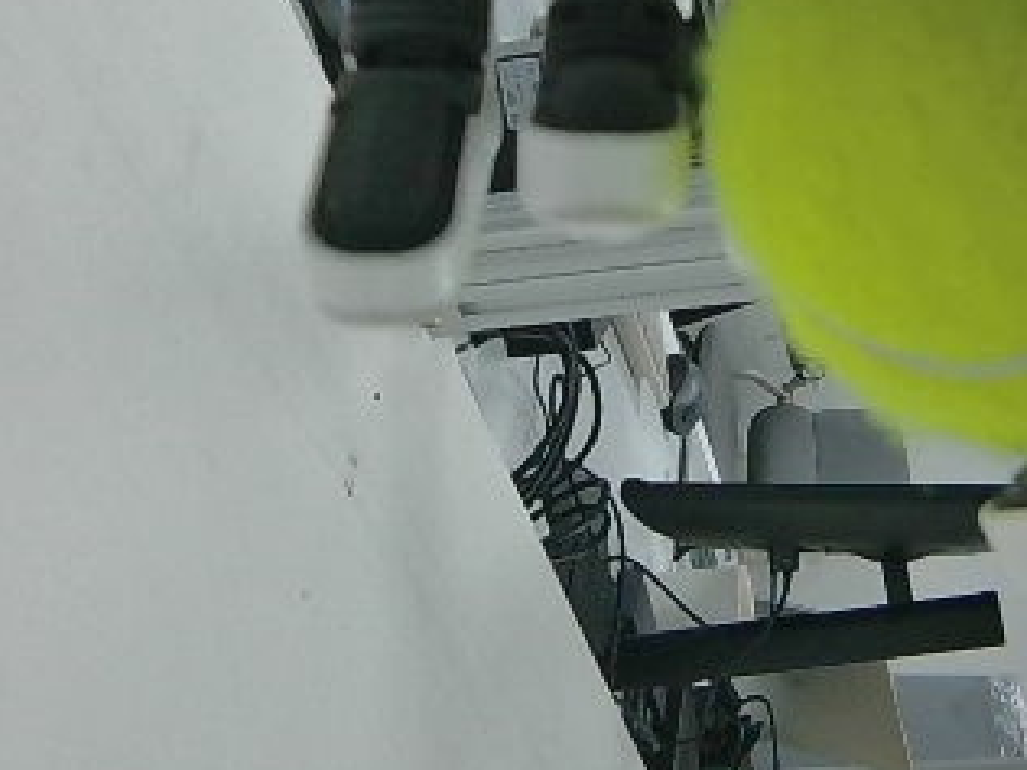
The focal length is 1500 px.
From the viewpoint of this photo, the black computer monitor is 101.8 cm away.
